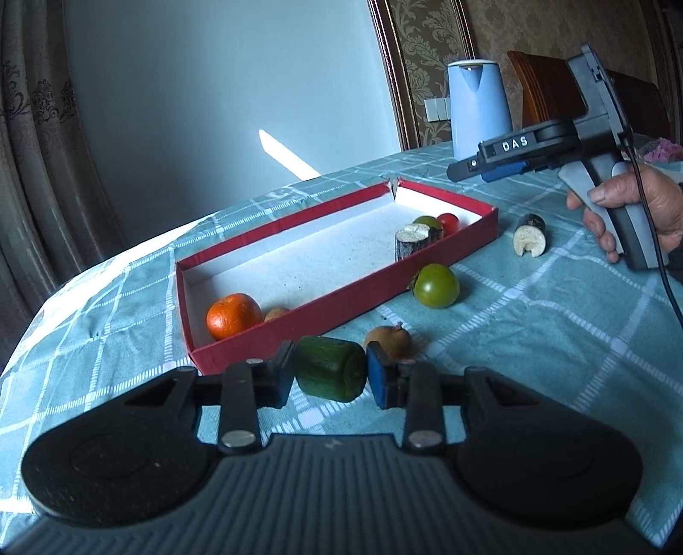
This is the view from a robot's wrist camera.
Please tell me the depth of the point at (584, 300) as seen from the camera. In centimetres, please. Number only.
18.4
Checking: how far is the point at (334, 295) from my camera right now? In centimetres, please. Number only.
22.2
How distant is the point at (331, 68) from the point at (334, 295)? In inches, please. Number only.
44.1
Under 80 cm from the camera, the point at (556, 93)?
No.
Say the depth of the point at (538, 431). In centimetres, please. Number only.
5.4
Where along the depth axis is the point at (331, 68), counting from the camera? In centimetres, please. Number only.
102.5
